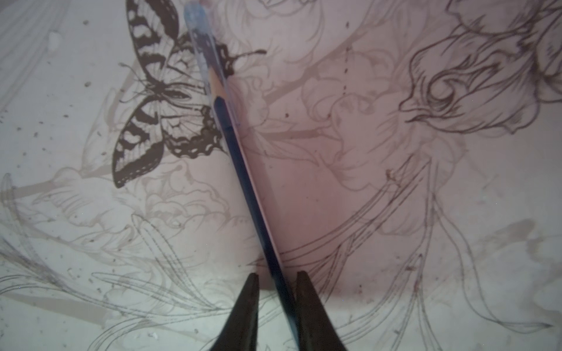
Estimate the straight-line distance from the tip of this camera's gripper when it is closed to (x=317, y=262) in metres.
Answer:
0.022

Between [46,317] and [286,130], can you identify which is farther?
[46,317]

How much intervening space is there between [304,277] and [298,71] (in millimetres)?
84

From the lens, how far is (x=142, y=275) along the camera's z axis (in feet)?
0.345

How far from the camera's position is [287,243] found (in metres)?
0.096

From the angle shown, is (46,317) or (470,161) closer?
(470,161)

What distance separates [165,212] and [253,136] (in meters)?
0.057

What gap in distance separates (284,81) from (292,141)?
0.96 inches

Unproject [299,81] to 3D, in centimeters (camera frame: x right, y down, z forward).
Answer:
(1.0, -3.7, 8.6)

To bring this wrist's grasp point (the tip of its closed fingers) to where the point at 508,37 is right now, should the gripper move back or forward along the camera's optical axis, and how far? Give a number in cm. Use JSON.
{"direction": "back", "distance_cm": 1.8}

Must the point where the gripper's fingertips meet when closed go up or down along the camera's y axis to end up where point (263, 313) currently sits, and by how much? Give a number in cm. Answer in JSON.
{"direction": "down", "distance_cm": 1.7}

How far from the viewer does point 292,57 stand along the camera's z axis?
8.4 centimetres

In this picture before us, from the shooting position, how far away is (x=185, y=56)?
0.088 metres

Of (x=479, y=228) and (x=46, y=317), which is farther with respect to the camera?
(x=46, y=317)

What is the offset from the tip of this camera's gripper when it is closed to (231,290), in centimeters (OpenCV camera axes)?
(-2.3, 0.6, 0.7)

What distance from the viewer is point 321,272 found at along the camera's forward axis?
0.096 m

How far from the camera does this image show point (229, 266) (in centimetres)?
10.0

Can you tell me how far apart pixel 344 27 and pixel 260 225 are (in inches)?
3.46

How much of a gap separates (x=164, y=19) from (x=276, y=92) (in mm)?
58

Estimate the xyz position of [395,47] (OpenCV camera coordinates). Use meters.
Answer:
(0.049, -0.048, 0.081)

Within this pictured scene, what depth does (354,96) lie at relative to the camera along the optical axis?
8.4 centimetres

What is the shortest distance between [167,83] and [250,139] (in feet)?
0.147

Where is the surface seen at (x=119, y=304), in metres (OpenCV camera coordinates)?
(-0.086, 0.068, 0.109)

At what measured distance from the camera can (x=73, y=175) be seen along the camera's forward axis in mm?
101

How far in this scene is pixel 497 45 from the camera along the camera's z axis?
0.078 m
